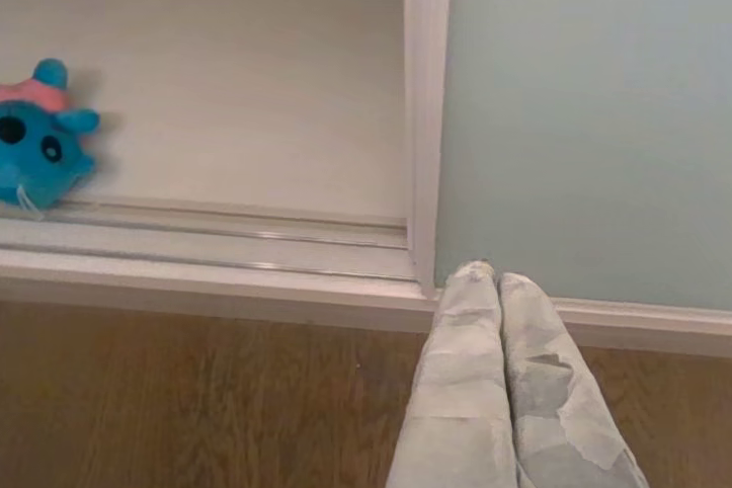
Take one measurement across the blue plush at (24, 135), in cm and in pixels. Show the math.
Real size ≈ 14.9 cm
Edge pixels: (20, 83), (30, 209)
Apparent size = √((30 - 20)² + (209 - 83)²) = 126 px
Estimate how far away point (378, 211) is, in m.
0.78
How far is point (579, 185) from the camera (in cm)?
55.9
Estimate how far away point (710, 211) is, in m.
0.58
